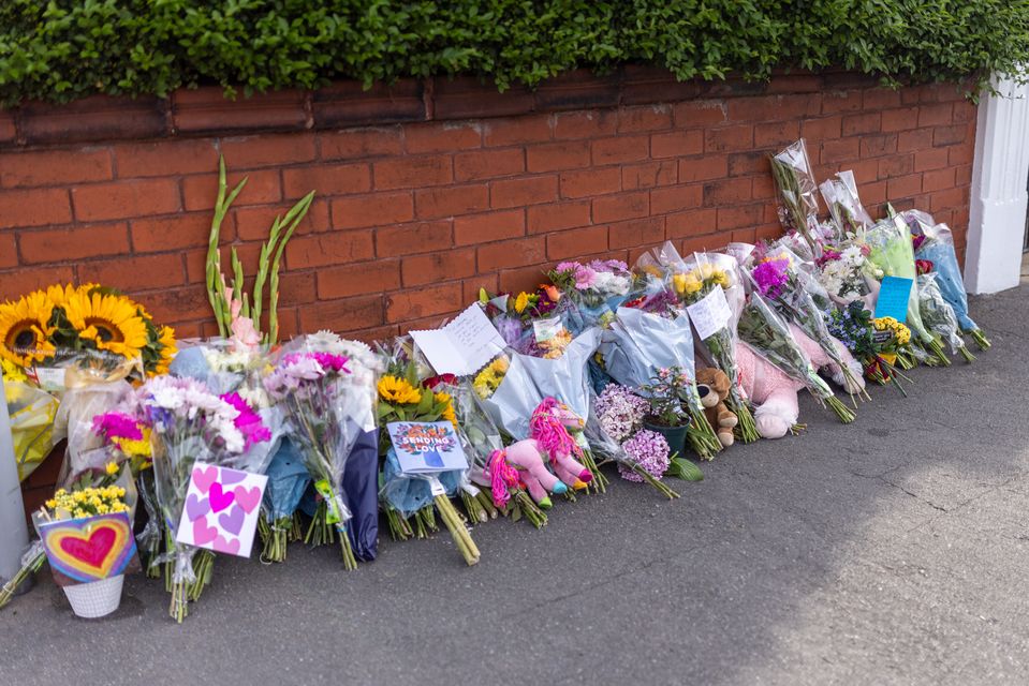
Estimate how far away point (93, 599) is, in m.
3.01
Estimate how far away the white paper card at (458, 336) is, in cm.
403.9
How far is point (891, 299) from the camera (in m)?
5.12
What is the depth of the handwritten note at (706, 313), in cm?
429.7
